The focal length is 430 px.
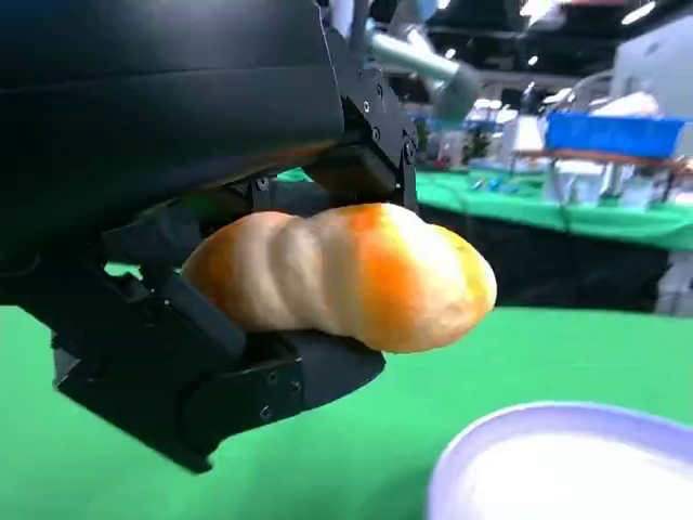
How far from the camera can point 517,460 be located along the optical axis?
22.6 cm

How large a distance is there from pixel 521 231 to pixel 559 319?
1.056 feet

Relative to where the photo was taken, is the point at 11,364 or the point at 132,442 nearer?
the point at 132,442

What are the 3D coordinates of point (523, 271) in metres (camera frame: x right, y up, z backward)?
(0.314, -0.018, -0.783)

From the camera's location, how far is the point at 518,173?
1.21 meters

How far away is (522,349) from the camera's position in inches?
15.28

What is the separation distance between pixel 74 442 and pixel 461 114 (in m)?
1.43

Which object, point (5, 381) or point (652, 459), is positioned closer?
point (652, 459)

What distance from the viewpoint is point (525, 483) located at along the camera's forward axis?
21.5cm

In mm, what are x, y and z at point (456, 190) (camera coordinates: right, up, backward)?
(193, 133, -793)

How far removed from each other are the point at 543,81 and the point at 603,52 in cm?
65.5

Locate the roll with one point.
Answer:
[347,276]

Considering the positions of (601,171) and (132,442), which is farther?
(601,171)

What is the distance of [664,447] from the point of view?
0.23 m

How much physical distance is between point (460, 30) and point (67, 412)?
533.5 centimetres

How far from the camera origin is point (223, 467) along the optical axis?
0.723 ft

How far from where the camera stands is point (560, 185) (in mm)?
773

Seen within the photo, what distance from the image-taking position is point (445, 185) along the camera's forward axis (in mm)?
813
